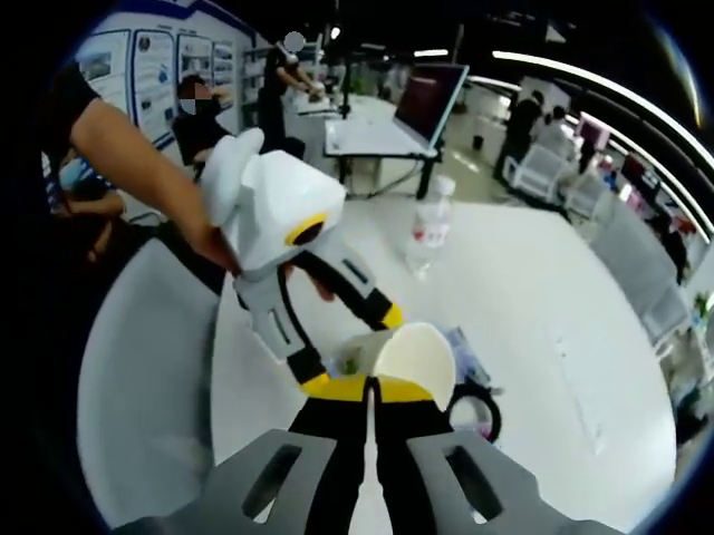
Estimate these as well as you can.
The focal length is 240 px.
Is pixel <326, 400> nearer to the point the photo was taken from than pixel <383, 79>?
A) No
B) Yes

B) Yes

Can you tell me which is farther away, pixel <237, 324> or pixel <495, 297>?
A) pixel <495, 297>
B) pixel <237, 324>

A) pixel <495, 297>

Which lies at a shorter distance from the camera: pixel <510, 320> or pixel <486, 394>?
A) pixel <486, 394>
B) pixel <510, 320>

A) pixel <486, 394>

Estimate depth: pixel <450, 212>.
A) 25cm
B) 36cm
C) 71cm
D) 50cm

B) 36cm

